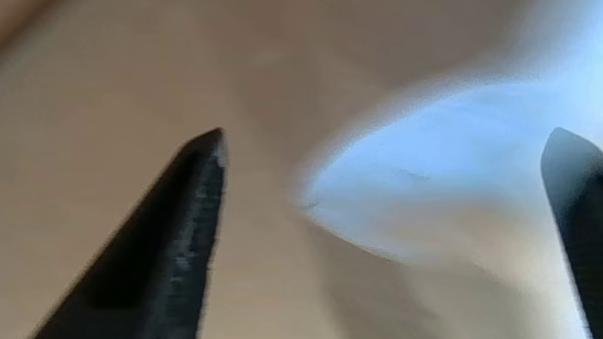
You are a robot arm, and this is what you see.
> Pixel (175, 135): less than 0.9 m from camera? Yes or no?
yes
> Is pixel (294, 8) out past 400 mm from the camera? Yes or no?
yes
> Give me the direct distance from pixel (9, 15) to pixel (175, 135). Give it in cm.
Around 25.3 cm.
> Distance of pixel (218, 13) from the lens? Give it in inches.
Around 30.4 in.
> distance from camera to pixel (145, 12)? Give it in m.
I'd estimate 0.780 m.
